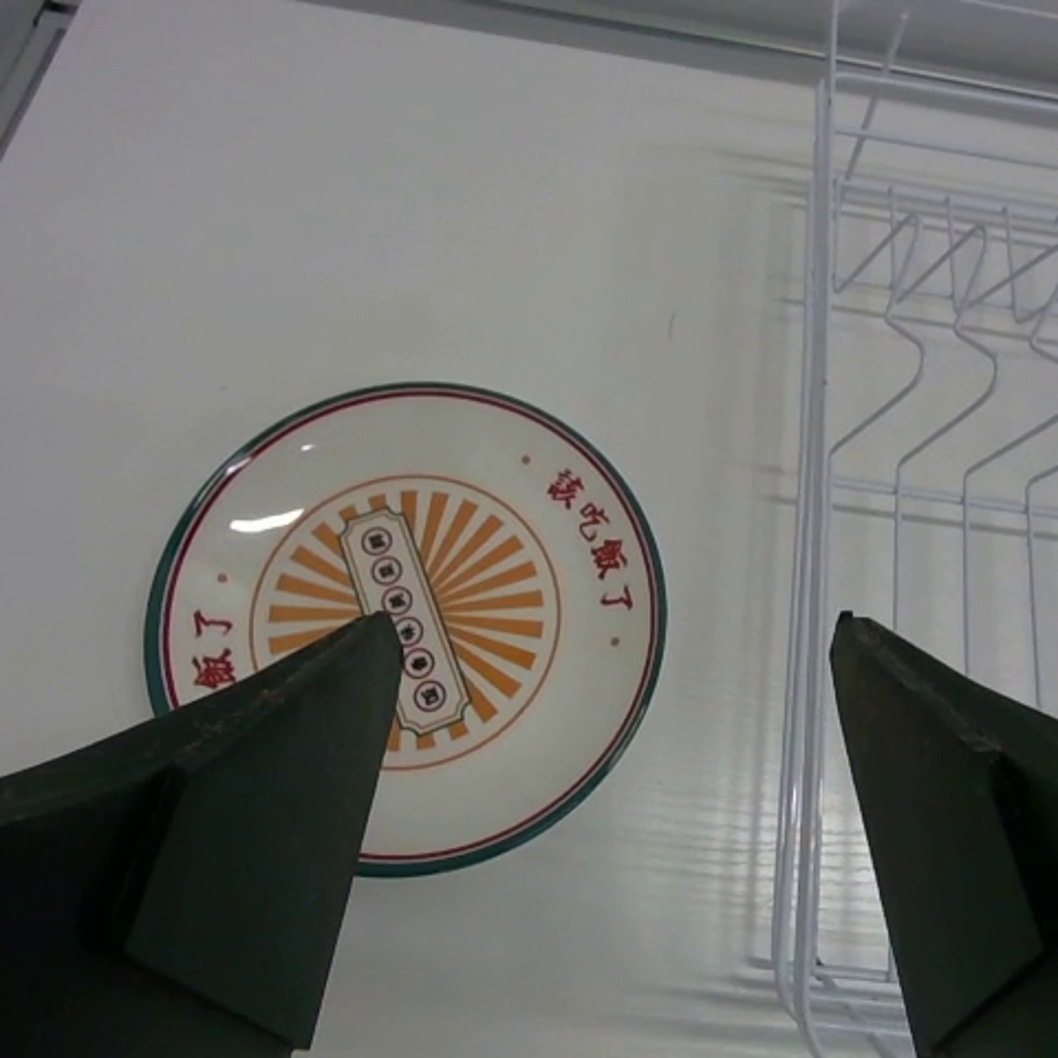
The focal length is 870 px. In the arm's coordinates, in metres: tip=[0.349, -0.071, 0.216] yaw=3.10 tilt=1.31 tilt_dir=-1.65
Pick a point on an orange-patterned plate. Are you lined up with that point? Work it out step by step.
Orange-patterned plate: at (448, 508)
Where the gripper would land if it went straight down: (567, 795)
Error right in the image ≈ -0.054 m
Error up in the image ≈ 0.120 m
Image right, in the arm's axes = (cos(yaw), sin(yaw)) = (cos(3.10), sin(3.10)) = (-0.999, 0.042)
Image up, in the arm's axes = (-sin(yaw), cos(yaw)) = (-0.042, -0.999)
Move = error right × image right + error up × image up = -0.054 × (-0.999, 0.042) + 0.120 × (-0.042, -0.999) = (0.049, -0.122) m
Goal = tip + move = (0.349, -0.071) + (0.049, -0.122) = (0.398, -0.193) m
Length of the move = √(0.049² + (-0.122)²) = 0.131 m
Lined up (within 0.02 m)? 0.131 ≥ 0.02, so no
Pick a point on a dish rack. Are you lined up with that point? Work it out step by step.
Dish rack: at (977, 439)
Where the gripper would land if it went straight down: (567, 795)
Error right in the image ≈ 0.197 m
Error up in the image ≈ 0.169 m
Image right, in the arm's axes = (cos(yaw), sin(yaw)) = (cos(3.10), sin(3.10)) = (-0.999, 0.042)
Image up, in the arm's axes = (-sin(yaw), cos(yaw)) = (-0.042, -0.999)
Move = error right × image right + error up × image up = 0.197 × (-0.999, 0.042) + 0.169 × (-0.042, -0.999) = (-0.204, -0.161) m
Goal = tip + move = (0.349, -0.071) + (-0.204, -0.161) = (0.145, -0.232) m
Length of the move = √((-0.204)² + (-0.161)²) = 0.260 m
Lined up (within 0.02 m)? 0.260 ≥ 0.02, so no
